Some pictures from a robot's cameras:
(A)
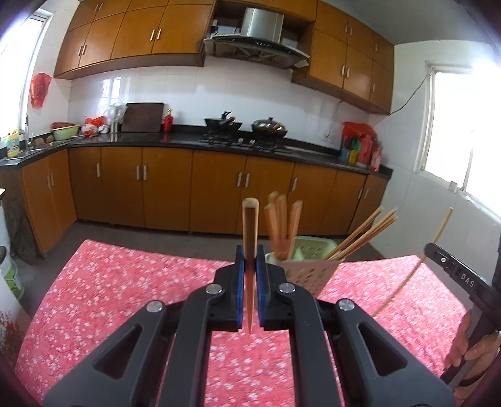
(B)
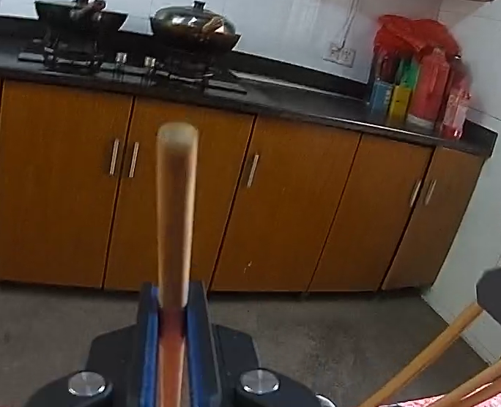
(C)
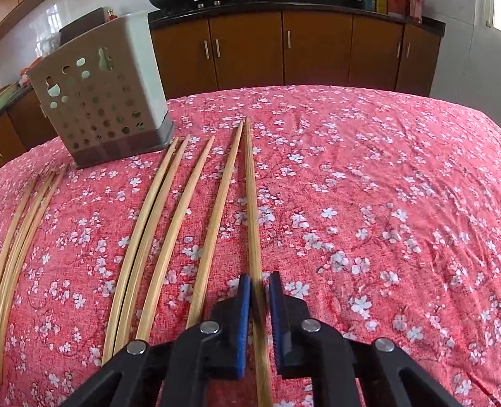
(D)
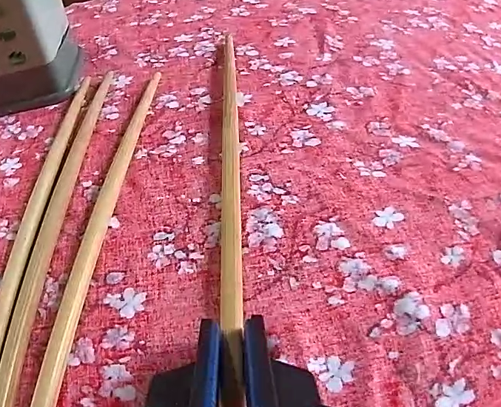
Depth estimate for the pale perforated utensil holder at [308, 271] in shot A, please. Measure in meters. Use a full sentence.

Seen from the camera, the pale perforated utensil holder at [308, 271] in shot A lies at a depth of 0.30 m.

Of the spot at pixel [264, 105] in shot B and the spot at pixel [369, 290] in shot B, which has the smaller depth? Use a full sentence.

Of the spot at pixel [264, 105] in shot B and the spot at pixel [369, 290] in shot B, nearest the camera position is the spot at pixel [264, 105] in shot B.

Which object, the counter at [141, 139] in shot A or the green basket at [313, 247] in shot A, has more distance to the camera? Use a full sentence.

Of the counter at [141, 139] in shot A and the green basket at [313, 247] in shot A, the more distant from the viewpoint is the counter.

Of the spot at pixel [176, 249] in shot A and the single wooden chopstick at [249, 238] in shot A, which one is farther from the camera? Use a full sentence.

Of the single wooden chopstick at [249, 238] in shot A and the spot at pixel [176, 249] in shot A, the more remote from the camera is the spot at pixel [176, 249] in shot A.

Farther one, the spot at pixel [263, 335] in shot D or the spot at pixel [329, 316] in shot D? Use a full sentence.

Between the spot at pixel [263, 335] in shot D and the spot at pixel [329, 316] in shot D, the more distant from the lens is the spot at pixel [329, 316] in shot D.

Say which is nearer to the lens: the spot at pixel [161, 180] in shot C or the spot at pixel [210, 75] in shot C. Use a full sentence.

Comparing how far the spot at pixel [161, 180] in shot C and the spot at pixel [210, 75] in shot C are from the camera, the nearer is the spot at pixel [161, 180] in shot C.

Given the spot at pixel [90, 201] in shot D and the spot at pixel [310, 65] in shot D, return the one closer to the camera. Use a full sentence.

Between the spot at pixel [90, 201] in shot D and the spot at pixel [310, 65] in shot D, the one more in the foreground is the spot at pixel [90, 201] in shot D.

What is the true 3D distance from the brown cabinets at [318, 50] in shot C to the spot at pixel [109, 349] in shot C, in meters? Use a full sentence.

The segment joining the brown cabinets at [318, 50] in shot C and the spot at pixel [109, 349] in shot C has a length of 1.49 m.

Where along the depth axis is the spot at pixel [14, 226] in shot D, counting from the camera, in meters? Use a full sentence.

Judging by eye, the spot at pixel [14, 226] in shot D is 0.17 m from the camera.

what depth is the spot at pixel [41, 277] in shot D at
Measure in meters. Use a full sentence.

The depth at the spot at pixel [41, 277] in shot D is 0.15 m.

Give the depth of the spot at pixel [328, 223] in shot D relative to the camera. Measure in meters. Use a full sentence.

The picture puts the spot at pixel [328, 223] in shot D at a depth of 0.16 m.

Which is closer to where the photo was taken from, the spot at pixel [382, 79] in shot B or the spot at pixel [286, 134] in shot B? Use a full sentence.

Looking at the spot at pixel [382, 79] in shot B and the spot at pixel [286, 134] in shot B, the camera sits closer to the spot at pixel [286, 134] in shot B.

